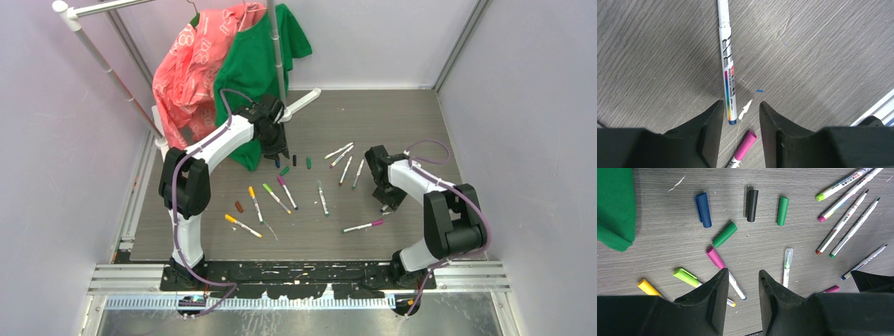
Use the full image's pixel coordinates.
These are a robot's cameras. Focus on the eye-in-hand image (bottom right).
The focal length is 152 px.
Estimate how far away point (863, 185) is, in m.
0.24
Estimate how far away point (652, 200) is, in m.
0.16
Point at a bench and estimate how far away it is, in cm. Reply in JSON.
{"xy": [660, 248], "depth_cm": 19.7}
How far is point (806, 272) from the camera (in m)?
0.34
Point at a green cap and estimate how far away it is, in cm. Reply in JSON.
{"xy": [783, 211], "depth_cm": 21.5}
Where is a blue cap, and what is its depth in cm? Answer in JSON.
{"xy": [702, 210], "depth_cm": 17.6}
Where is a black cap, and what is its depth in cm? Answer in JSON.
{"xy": [752, 205], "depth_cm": 19.2}
